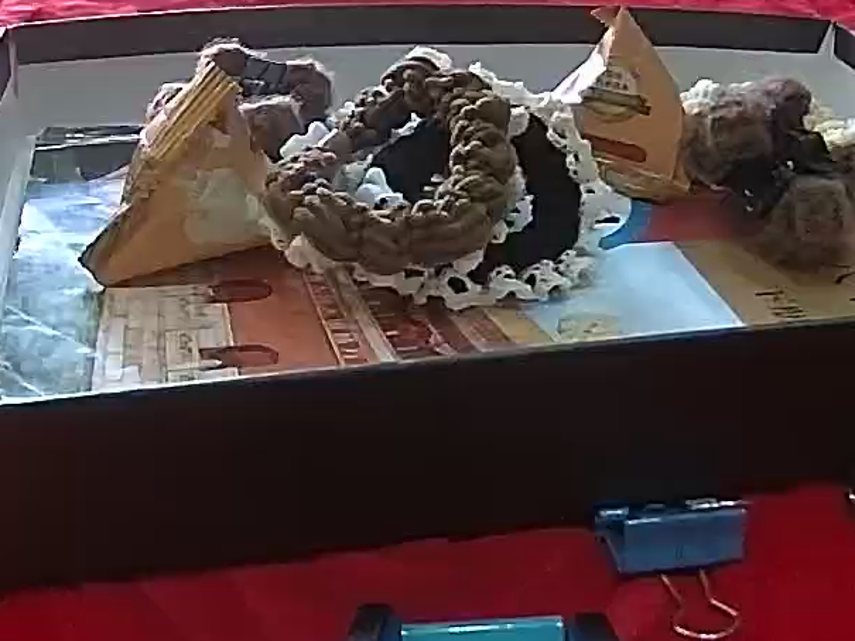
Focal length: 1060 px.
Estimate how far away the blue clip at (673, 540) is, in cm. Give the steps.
Physical size ≈ 2.8 cm
Edge pixels: (603, 545), (746, 535)
Size in pixels = √((746 - 603)² + (545 - 535)²) = 143 px
Depth = focal length × physical size / size in pixels = 1060 × 2.8 / 143 = 20.8 cm
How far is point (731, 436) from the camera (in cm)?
19.9
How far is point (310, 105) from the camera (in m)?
0.293
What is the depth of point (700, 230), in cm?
29.8
